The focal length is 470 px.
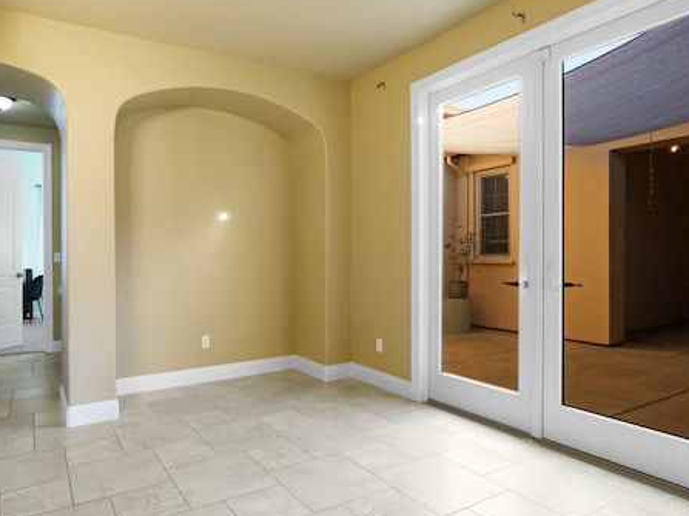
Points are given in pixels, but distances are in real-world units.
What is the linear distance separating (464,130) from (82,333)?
325cm

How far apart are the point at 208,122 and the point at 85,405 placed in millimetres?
2698

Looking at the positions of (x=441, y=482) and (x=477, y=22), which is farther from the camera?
(x=477, y=22)

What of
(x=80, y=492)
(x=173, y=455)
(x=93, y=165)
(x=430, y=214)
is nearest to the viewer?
(x=80, y=492)

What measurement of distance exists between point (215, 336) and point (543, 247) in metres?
2.92

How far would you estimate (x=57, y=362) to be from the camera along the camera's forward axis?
4862mm

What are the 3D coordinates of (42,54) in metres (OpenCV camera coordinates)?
(-2.10, -1.42, 3.05)

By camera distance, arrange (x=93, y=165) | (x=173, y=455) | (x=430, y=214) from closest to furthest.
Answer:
1. (x=173, y=455)
2. (x=93, y=165)
3. (x=430, y=214)

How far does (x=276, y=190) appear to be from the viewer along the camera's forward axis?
4.82 m

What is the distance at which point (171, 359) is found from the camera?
4.15 m

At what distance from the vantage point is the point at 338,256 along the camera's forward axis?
14.9ft

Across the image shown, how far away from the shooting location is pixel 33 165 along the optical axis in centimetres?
866

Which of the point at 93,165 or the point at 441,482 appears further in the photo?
the point at 93,165

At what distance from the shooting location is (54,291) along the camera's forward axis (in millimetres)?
5307

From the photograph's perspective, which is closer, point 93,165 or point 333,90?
point 93,165

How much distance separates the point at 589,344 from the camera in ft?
10.6

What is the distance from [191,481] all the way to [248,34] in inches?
122

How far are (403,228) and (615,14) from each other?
1.94 metres

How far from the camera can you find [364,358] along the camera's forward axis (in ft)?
14.7

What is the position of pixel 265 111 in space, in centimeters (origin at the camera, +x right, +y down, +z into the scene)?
(-75, -137, 436)

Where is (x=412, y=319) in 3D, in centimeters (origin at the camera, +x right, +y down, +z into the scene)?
(54, 51, 395)

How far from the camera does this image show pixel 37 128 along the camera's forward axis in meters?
5.28

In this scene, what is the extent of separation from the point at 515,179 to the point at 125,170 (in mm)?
3106
